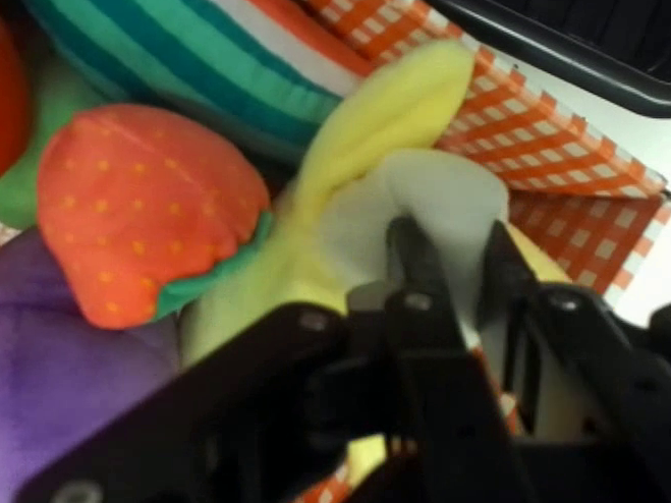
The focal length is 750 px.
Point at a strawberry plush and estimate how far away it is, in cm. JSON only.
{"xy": [140, 202], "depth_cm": 16.9}
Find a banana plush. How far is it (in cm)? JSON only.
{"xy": [263, 274], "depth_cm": 18.2}
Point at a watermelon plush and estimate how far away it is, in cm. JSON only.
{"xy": [170, 8], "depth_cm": 18.1}
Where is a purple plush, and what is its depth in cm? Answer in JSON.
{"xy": [34, 375], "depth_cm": 17.1}
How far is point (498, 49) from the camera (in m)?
0.276
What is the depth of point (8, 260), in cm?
19.1
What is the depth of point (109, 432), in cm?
9.5
